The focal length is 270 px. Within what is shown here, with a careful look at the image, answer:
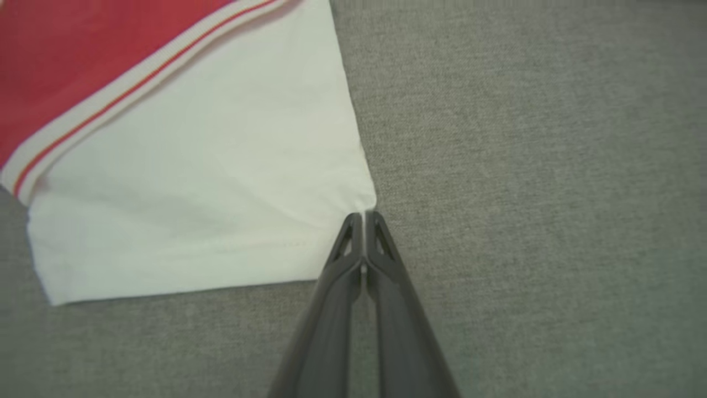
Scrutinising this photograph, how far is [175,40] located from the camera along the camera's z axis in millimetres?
118

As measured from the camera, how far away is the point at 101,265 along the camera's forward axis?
0.339ft

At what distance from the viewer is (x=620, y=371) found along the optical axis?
90mm

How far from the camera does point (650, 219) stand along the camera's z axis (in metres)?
0.100

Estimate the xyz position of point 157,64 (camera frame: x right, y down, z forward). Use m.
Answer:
(-0.086, -0.059, 0.117)

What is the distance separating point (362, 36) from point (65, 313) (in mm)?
172

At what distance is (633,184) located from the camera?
0.103 m

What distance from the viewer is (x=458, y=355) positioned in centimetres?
9.4

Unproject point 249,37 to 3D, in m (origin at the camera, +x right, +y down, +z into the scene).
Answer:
(-0.046, -0.072, 0.120)

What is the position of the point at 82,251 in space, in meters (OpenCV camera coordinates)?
(-0.108, 0.021, 0.104)

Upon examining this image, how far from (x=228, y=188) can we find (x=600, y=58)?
0.172 metres

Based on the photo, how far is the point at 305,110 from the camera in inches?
4.51

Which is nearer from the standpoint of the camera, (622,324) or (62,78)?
(622,324)

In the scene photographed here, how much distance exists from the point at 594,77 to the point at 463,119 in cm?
6.5

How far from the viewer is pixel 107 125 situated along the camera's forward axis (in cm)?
11.2

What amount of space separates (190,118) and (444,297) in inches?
4.88

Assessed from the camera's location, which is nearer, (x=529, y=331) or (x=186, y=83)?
(x=529, y=331)

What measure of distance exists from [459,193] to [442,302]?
4.1cm

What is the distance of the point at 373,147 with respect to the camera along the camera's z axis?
0.364 feet

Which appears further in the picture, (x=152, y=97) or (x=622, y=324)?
(x=152, y=97)

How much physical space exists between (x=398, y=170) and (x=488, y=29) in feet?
0.276
